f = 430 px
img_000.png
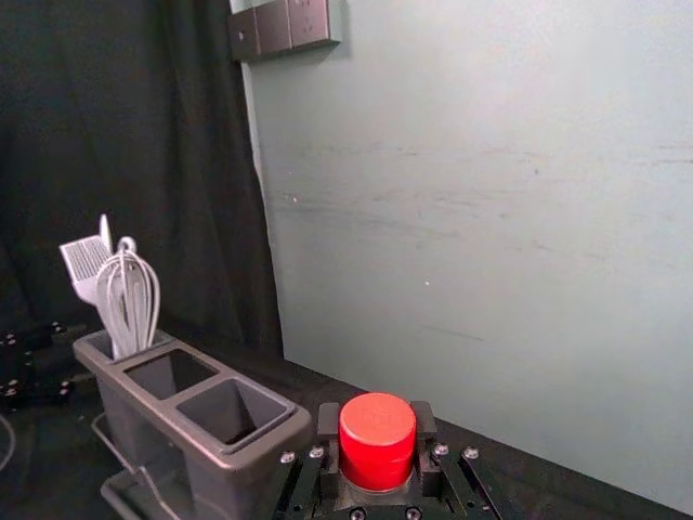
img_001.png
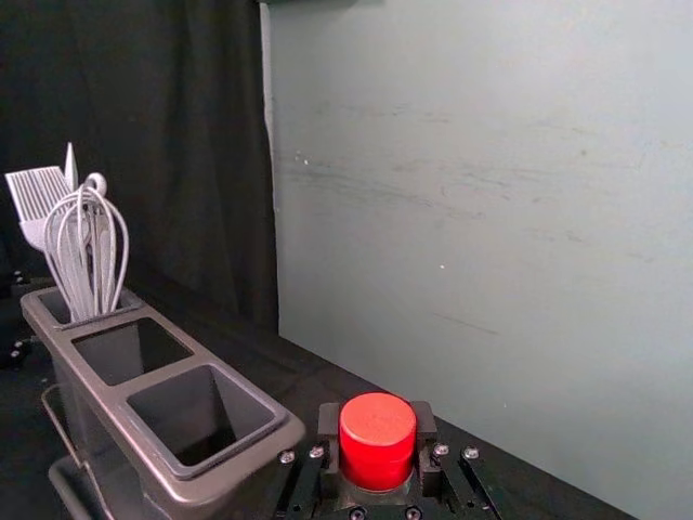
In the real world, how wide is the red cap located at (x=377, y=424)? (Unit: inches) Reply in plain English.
The real-world width of the red cap located at (x=377, y=424) is close to 0.9 inches.
